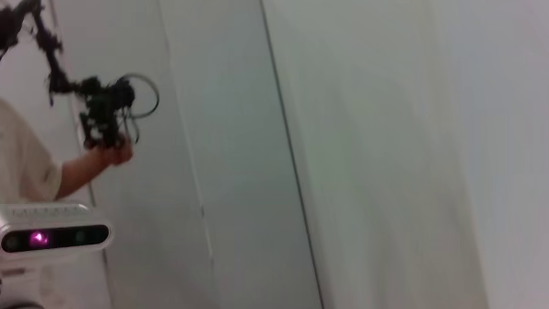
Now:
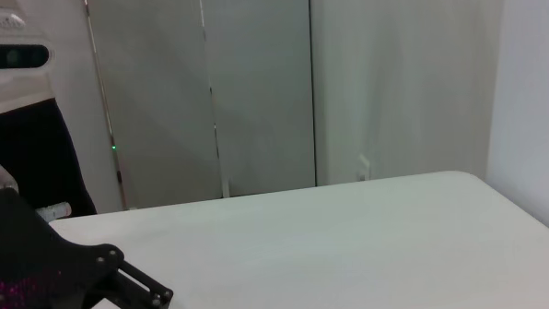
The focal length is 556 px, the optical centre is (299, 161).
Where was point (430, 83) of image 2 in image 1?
[426, 269]
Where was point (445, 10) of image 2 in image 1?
[423, 205]
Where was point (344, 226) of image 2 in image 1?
out of view
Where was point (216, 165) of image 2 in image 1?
out of view
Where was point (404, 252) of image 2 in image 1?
out of view
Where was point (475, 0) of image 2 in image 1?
[444, 193]
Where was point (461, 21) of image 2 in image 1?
[438, 212]
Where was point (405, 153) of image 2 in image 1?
out of view
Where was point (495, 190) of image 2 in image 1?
out of view
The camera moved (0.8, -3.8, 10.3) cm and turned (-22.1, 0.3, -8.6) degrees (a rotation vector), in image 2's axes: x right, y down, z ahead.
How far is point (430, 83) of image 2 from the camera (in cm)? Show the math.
In image 1: (426, 269)
Lens distortion: small
With the camera's turn undone = (426, 269) rotated by (22.1, -0.3, 8.6) degrees = (421, 70)
Disparity in y = 70 - 83 = -13 px
Pixels from centre = 70 - 161 = -91 px
Depth = (focal length * move down - pixels from centre * move ahead) / disparity = (556 * (-3.8) - (-91) * 10.3) / (-13) = (-2112.8 - (-937.3)) / (-13) = -1175.5 / (-13) = 90.4 cm
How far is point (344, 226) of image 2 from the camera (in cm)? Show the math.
In image 1: out of view, so can't triangulate
Depth ≈ 62.6 cm
